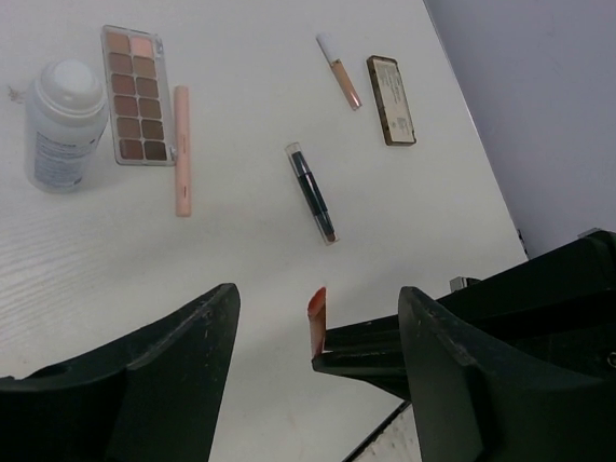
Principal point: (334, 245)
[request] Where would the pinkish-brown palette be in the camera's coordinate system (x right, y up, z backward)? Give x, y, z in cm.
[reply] (-18.2, 13.7, -38.7)
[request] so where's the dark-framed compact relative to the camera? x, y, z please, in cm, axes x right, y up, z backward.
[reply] (7.7, 20.4, -58.7)
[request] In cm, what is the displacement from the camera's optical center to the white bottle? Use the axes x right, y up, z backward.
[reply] (-15.3, 6.7, -23.5)
